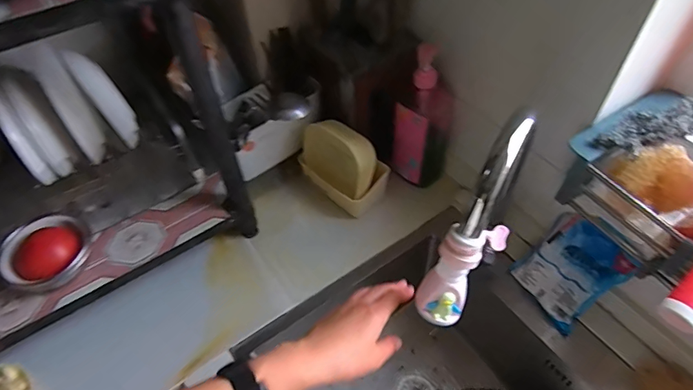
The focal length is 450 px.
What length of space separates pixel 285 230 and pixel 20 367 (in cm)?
43.9

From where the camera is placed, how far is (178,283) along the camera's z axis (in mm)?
726

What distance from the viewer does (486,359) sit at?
0.809 m

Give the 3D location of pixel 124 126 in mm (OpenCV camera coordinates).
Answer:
(-353, -109, 710)

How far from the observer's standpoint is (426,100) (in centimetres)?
72.3

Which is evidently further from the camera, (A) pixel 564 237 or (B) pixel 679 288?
(A) pixel 564 237

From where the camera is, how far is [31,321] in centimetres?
60.9

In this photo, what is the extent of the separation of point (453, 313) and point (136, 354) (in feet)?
1.704

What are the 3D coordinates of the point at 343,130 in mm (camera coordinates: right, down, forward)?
(-5, -108, 750)

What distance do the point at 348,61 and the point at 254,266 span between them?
382 mm

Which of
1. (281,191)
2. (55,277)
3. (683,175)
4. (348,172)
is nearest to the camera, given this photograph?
(683,175)

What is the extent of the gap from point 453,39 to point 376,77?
0.169m

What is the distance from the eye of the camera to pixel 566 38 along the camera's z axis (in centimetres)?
78.5

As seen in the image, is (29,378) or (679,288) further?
(29,378)

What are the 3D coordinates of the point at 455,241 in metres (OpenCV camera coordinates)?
(0.103, 0.045, 0.425)

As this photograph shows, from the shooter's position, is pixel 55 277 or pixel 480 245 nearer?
pixel 480 245

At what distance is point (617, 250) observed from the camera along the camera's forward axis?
0.622 metres

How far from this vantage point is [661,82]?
590 millimetres

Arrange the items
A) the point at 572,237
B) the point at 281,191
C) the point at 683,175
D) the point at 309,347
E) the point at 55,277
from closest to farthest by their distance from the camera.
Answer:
the point at 309,347, the point at 683,175, the point at 55,277, the point at 572,237, the point at 281,191

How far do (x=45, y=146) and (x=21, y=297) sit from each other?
0.216 metres

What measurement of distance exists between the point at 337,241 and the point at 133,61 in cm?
48.7

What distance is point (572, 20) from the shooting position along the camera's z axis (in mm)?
774

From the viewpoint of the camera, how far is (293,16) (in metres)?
0.747
